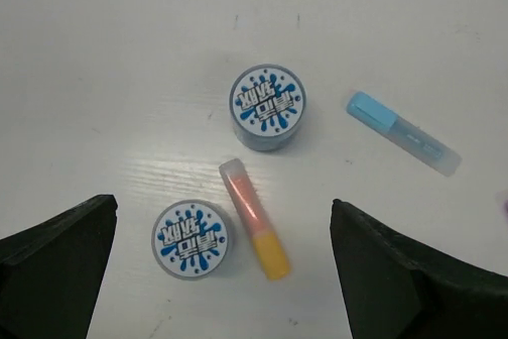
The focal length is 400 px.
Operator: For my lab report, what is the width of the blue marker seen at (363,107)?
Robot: Approximately 2.4 cm.
